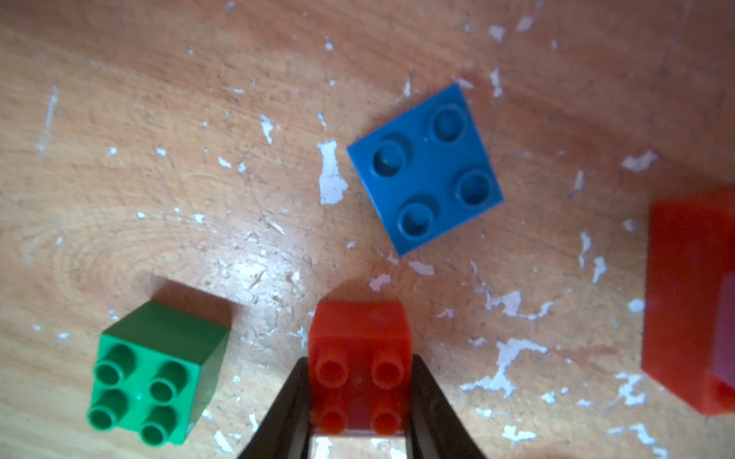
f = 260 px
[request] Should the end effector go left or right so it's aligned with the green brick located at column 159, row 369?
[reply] For the green brick located at column 159, row 369, it's left.
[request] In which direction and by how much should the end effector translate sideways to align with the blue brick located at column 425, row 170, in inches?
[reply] Approximately 0.6 in right.
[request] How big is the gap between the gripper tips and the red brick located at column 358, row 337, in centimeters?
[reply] 2.8 cm from the fingertips.
